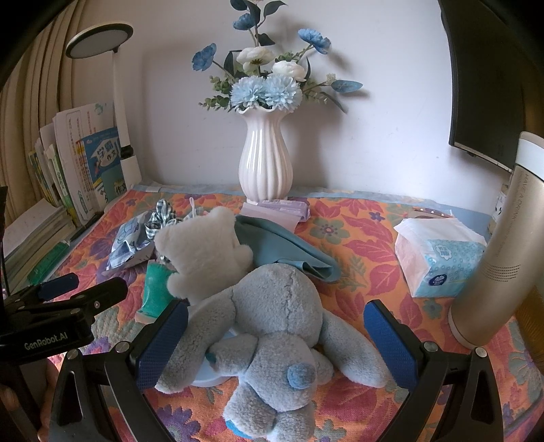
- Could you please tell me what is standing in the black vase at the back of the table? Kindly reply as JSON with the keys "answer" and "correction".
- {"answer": "a bouquet of flowers with leaves", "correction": "the vase is white, not black"}
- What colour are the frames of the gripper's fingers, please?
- Black
- How much further away from here is the point at [237, 156] than the floral cloth @ [357, 238]?
- ~16.8 centimeters
- Estimate how far from the lens the tissue pack @ [439, 255] is.
- ~15.3 centimeters
- Length of the straight line joining the grey-blue plush toy @ [272, 326] and the tissue pack @ [439, 255]?
- ~16.4 centimeters
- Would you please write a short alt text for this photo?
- A gripper reaches toward plush toys on a cluttered table with a patterned covering.
